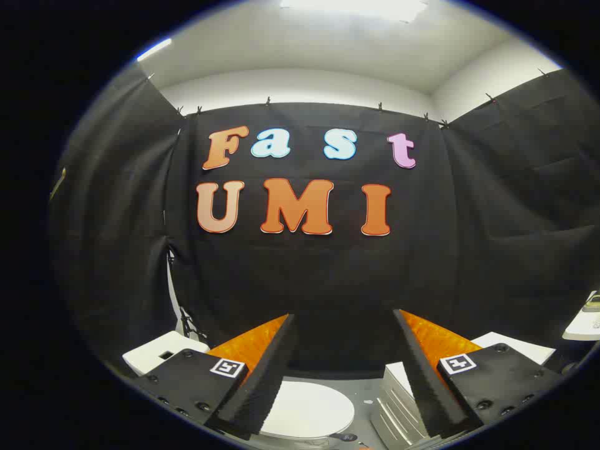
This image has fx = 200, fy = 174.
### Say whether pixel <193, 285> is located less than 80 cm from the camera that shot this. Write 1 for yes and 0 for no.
0

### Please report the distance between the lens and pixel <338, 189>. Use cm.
Somewhere near 109.4 cm.

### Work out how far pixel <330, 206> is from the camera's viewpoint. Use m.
About 1.087 m from the camera.

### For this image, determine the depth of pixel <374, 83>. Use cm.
Around 159.2 cm.

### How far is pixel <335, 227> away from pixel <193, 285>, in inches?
Roughly 42.5 in.

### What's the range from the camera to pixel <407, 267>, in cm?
I'd estimate 101.0 cm.

